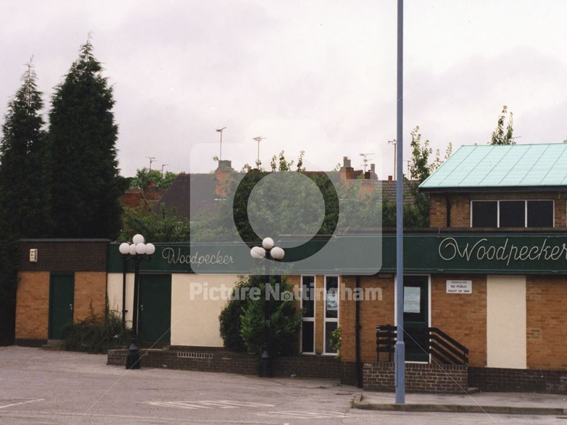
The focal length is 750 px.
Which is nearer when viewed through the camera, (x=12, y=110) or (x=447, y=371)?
(x=447, y=371)

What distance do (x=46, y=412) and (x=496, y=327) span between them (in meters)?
11.8

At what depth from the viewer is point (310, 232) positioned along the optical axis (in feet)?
129

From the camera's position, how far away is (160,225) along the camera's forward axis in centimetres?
3608

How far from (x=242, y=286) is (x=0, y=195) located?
12.1m

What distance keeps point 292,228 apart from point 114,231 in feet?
32.4

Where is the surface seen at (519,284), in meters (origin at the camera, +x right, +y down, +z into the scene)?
(6.38, 1.96, 20.18)

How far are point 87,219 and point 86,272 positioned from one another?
985 cm

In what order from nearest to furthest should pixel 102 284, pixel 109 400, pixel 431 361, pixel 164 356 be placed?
pixel 109 400
pixel 431 361
pixel 164 356
pixel 102 284

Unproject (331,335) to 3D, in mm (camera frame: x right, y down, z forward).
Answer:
(1555, 4014, 24432)

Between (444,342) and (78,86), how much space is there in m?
25.4

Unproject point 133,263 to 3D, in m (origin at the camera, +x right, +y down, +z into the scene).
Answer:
(-5.73, 1.93, 28.53)

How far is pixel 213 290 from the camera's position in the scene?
26712mm

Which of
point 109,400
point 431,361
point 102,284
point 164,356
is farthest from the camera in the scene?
point 102,284

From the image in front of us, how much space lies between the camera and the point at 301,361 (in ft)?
76.3

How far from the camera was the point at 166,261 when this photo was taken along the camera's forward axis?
91.0ft

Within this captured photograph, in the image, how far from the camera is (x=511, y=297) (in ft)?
66.3

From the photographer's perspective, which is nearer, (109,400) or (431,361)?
(109,400)

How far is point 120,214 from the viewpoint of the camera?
4075 cm

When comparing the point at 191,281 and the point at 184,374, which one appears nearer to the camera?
the point at 184,374

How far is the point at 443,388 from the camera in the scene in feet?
63.3

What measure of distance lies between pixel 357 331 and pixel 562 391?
560 centimetres

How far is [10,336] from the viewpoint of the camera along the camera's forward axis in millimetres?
30349
